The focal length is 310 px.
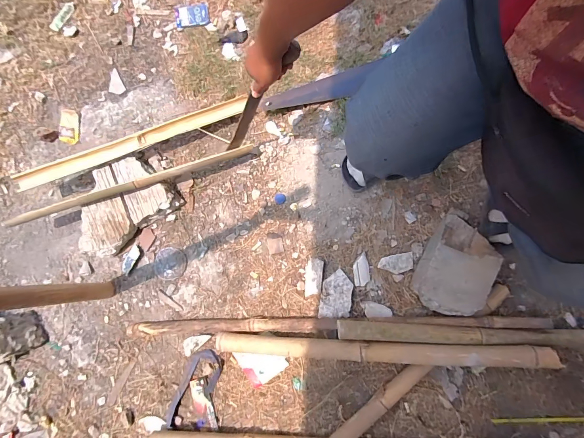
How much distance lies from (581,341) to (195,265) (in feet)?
3.210

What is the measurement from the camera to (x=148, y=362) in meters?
0.822

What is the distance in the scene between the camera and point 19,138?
940mm

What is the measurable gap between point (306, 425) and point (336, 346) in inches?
8.60

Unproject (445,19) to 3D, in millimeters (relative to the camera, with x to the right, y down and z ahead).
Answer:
(191, -247, 379)

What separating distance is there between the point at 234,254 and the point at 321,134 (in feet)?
1.389

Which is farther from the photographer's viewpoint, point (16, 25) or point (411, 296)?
point (16, 25)

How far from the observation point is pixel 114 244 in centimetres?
82.6

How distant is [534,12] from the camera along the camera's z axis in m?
0.227

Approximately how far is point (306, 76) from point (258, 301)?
2.239 ft

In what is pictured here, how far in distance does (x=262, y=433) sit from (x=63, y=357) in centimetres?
57.7

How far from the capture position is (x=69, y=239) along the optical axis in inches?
35.21

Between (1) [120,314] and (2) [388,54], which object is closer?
(1) [120,314]

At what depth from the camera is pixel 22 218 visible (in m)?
0.796

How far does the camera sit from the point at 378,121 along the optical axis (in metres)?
0.422

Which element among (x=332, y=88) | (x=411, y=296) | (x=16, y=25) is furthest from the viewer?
(x=16, y=25)

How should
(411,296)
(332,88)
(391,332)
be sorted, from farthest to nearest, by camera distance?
(332,88) → (411,296) → (391,332)

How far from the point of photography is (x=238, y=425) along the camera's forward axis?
0.772 m

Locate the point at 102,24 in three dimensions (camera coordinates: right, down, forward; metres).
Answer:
(-0.628, -0.645, 1.012)

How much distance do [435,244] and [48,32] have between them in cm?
135.7

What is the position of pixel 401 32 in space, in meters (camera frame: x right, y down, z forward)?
(0.338, -0.576, 0.942)

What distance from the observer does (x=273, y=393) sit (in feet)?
2.573

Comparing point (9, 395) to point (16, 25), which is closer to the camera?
point (9, 395)
